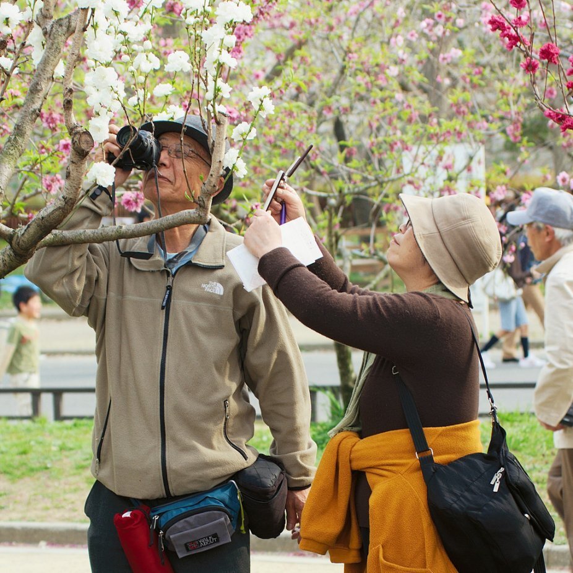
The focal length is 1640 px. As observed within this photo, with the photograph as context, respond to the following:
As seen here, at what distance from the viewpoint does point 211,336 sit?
553 cm

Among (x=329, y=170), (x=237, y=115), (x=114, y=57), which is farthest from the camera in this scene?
(x=329, y=170)

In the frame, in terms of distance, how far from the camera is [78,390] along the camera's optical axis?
1605 cm

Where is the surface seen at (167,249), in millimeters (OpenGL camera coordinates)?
(-428, 132, -5879)

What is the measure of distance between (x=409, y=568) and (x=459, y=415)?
535 mm

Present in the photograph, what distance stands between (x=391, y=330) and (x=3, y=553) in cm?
629

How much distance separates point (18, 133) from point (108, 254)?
1.08 metres

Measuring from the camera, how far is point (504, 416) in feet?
46.9

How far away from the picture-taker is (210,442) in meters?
5.42

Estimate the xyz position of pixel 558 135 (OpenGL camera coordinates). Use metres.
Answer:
(3.18, 1.76, -19.17)

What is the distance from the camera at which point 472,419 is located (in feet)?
16.1

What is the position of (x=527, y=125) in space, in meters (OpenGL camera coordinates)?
(4.83, 3.22, -32.81)

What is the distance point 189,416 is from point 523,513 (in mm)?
1224

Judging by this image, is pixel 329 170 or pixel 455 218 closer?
pixel 455 218

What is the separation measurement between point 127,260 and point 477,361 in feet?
4.64

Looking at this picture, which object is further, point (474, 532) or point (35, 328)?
point (35, 328)

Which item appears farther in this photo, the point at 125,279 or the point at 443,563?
the point at 125,279

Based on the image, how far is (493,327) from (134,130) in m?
26.6

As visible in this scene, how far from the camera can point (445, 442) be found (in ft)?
15.5

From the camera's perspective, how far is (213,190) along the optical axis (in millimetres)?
4480

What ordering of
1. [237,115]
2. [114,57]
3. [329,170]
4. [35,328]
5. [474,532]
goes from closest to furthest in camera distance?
[474,532], [114,57], [237,115], [329,170], [35,328]

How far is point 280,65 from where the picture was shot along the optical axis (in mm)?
14156

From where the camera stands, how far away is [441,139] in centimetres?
1345
